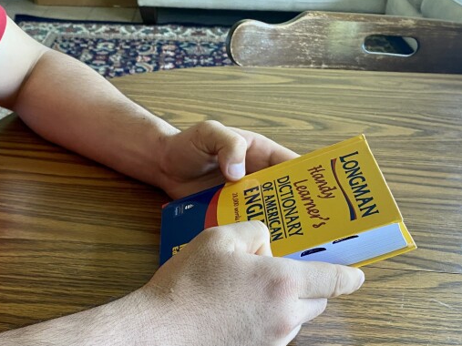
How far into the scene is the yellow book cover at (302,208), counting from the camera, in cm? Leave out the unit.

54.6

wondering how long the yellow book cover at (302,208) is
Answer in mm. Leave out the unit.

145

